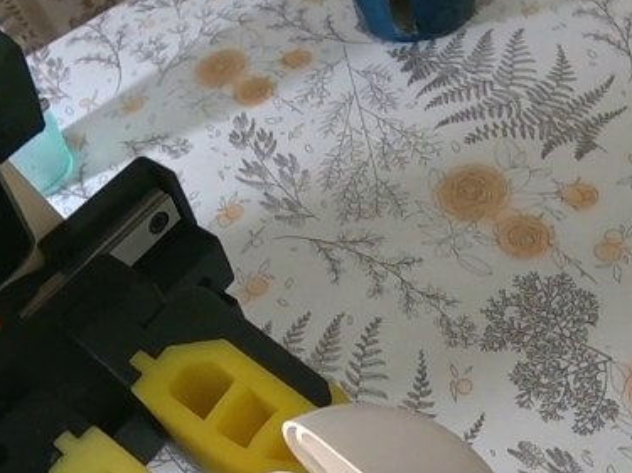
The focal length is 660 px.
Q: How far from the camera would you say pixel column 177, row 68 is? A rough figure will do.
A: 0.50 m
Q: Distance to pixel column 182, row 362 exceeds distance to pixel column 334, row 446 by how much? A rough figure will do.
A: 0.03 m
Q: Work out how far pixel column 117, row 71 is from the camera's viewpoint. A rough figure will do.
A: 0.51 m
Q: Where along the depth axis is pixel column 273, row 428, counting from the camera? A rough figure will do.
A: 0.13 m
Q: How far away does pixel column 336, row 307 sit from the point where this was shot? A rough figure will do.
A: 0.34 m
